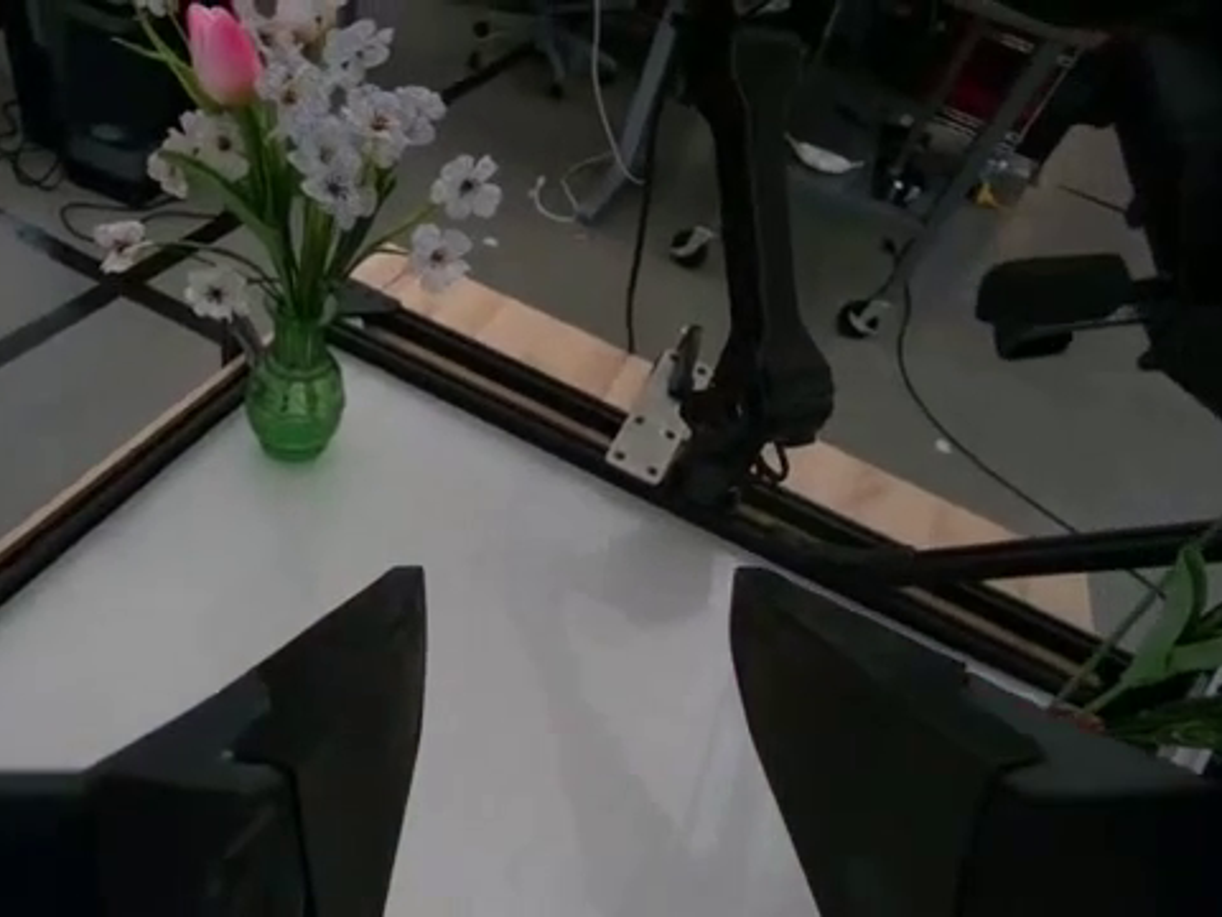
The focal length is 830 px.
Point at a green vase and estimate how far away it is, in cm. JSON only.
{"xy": [296, 385], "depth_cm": 59.7}
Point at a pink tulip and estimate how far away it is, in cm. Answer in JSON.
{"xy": [240, 54], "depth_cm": 39.7}
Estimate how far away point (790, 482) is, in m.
0.75
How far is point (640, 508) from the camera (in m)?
0.69
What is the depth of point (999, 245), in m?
3.43
